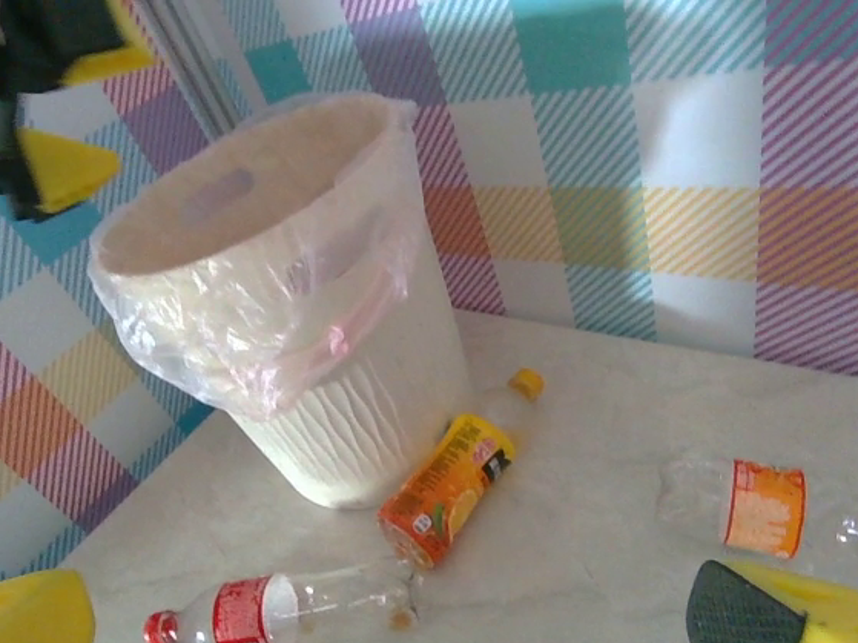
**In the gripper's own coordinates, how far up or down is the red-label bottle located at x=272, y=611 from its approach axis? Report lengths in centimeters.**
29.9cm down

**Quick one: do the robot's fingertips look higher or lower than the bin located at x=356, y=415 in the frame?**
lower

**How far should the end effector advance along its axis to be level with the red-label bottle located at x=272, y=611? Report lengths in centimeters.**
approx. 26.6cm

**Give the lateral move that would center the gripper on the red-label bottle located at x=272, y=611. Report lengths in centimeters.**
8.6cm to the left

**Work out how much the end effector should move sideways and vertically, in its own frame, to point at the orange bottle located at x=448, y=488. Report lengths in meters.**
0.053m to the right, 0.230m down

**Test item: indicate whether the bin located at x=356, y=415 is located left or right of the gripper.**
left

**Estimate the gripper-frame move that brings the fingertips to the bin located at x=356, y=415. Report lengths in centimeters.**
2.2cm to the left, 17.5cm down, 35.3cm forward

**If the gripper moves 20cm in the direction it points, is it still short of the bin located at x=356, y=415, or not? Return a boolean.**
true

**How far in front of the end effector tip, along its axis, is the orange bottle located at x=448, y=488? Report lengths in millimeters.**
approx. 329mm

